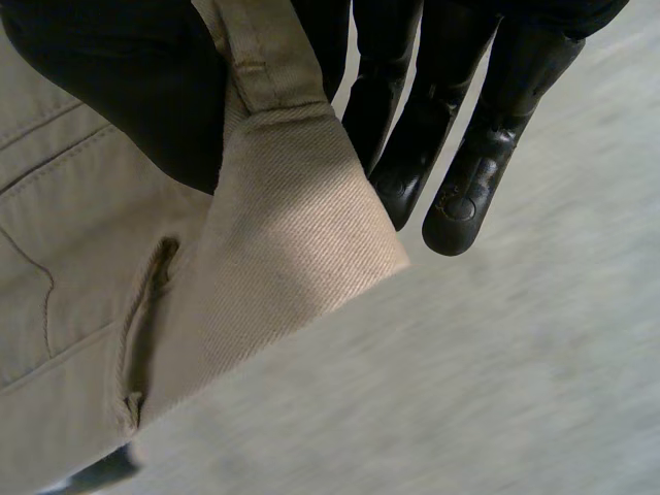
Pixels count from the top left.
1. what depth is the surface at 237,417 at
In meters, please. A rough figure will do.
0.52 meters
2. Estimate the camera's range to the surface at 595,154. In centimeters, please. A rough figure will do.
59 centimeters
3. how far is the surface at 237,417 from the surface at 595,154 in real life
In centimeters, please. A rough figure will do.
62 centimeters
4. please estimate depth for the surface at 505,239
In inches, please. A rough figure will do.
22 inches
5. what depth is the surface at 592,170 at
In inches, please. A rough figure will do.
23 inches
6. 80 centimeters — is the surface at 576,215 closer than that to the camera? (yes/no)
Yes
